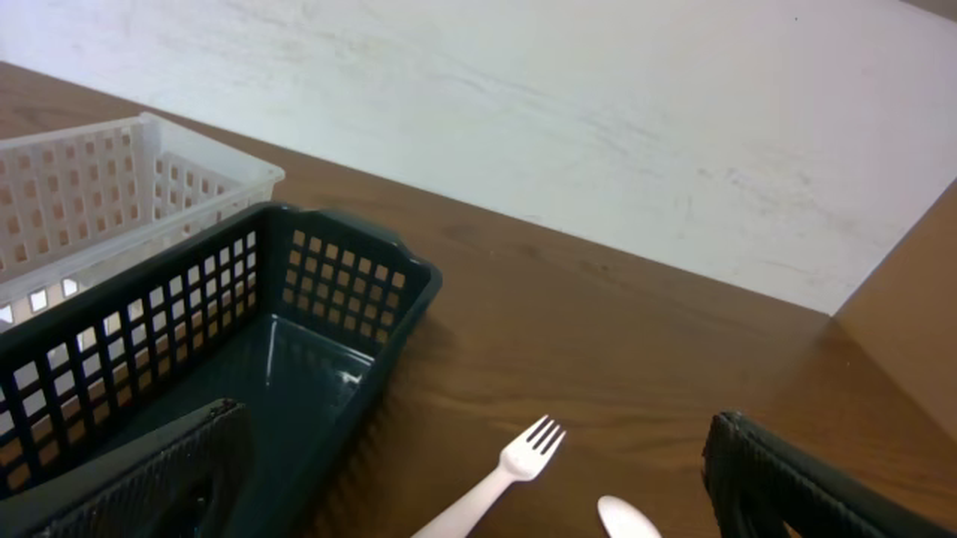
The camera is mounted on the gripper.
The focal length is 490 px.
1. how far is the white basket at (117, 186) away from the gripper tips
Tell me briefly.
Roughly 35.5 cm.
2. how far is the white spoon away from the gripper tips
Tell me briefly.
Roughly 24.6 cm.
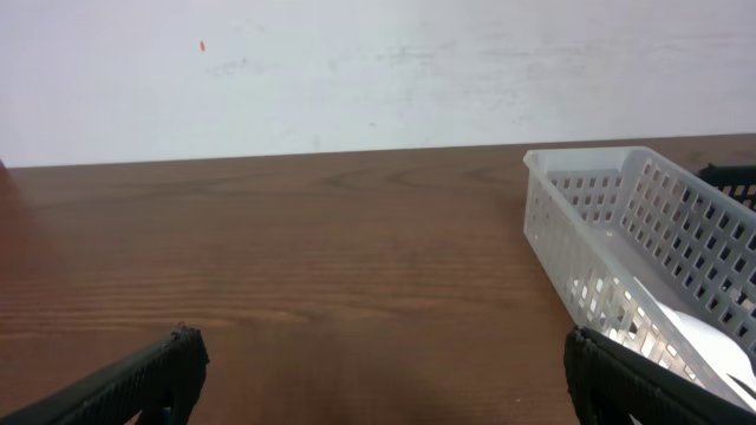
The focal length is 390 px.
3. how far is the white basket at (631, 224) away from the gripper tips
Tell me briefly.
Roughly 39.3 cm.
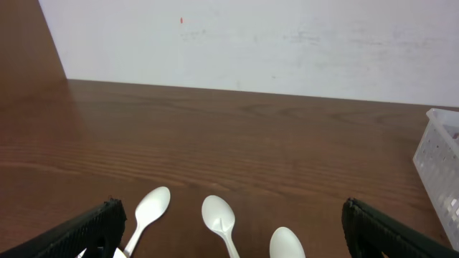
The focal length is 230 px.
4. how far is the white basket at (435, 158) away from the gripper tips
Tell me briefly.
Roughly 35.9 cm.
